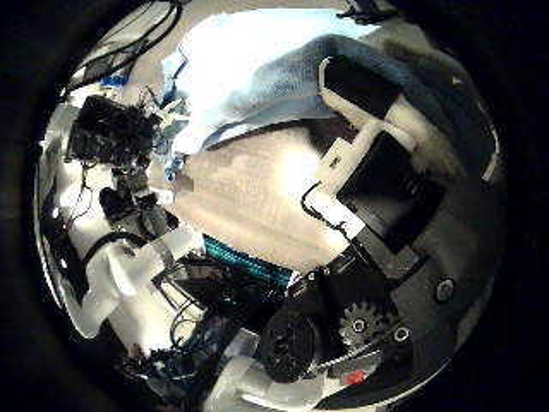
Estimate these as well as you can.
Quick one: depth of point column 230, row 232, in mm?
around 249 millimetres
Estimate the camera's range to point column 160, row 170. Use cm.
around 28.5 centimetres
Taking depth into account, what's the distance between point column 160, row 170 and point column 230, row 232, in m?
around 0.274 metres
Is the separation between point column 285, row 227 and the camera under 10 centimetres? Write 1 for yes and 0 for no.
0
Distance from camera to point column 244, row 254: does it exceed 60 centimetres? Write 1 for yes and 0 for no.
0
